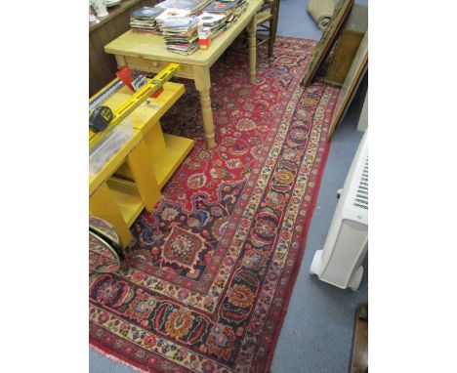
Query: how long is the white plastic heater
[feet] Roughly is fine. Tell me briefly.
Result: around 2 feet
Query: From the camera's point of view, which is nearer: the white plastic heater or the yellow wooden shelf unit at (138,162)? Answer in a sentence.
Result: That's the white plastic heater.
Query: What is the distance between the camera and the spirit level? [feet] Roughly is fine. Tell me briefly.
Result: 6 feet or so.
